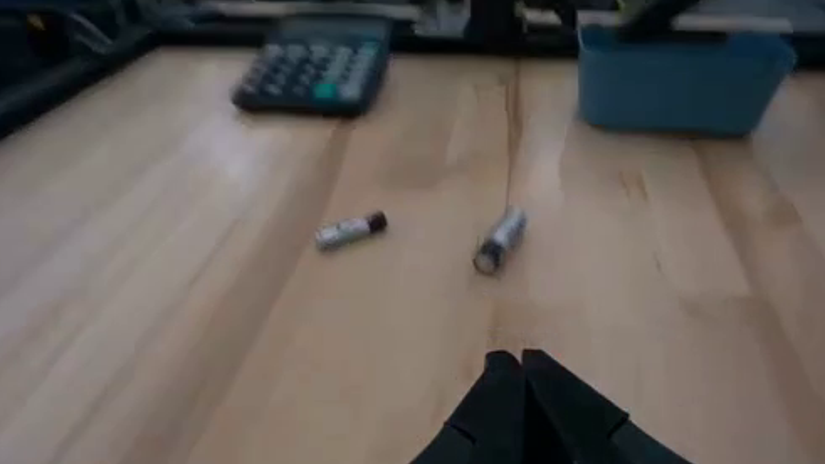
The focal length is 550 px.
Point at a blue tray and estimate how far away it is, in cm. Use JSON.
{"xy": [661, 86], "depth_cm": 39.7}
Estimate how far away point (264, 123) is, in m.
0.44
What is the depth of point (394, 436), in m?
0.22
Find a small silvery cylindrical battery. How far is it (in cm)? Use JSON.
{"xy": [499, 244], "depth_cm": 29.4}
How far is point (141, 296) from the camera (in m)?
0.28
